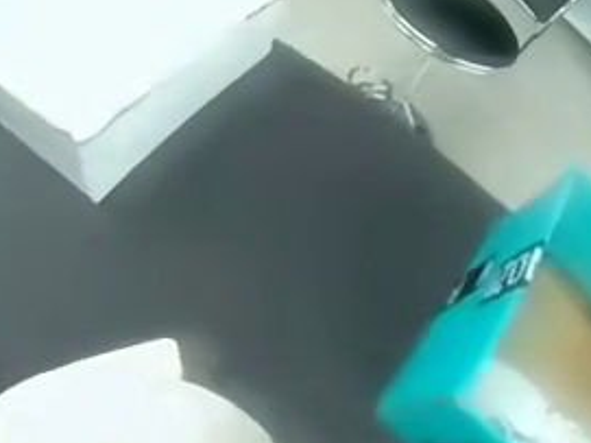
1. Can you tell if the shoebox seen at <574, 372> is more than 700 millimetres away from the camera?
No
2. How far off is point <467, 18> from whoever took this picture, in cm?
The depth is 104.9 centimetres.
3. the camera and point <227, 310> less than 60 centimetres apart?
Yes
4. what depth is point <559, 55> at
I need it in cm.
Somewhere near 206.5 centimetres.
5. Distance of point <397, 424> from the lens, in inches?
Roughly 15.2 inches.
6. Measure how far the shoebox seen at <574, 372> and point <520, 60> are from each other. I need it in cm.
I get 190.4 centimetres.
